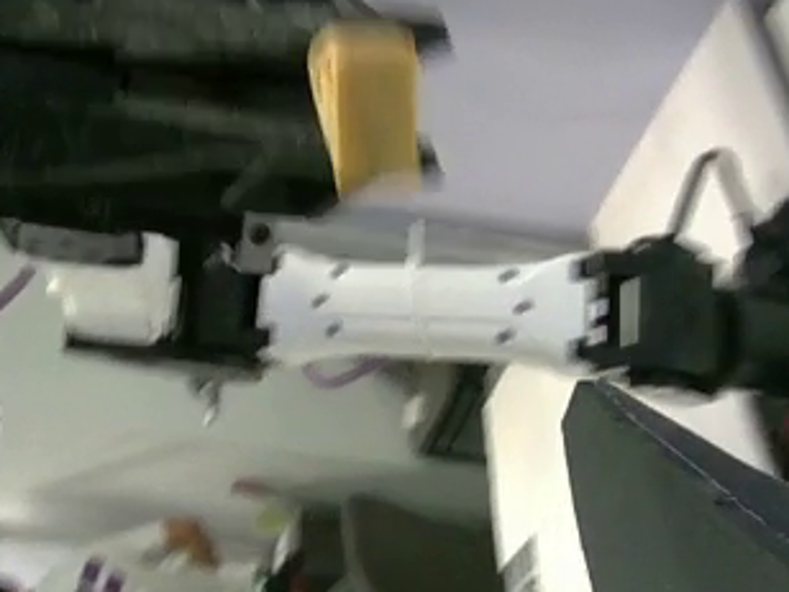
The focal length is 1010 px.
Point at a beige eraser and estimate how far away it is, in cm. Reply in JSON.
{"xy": [362, 62], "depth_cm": 17.2}
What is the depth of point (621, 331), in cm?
54.9
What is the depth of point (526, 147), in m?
0.879
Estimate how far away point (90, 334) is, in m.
0.563
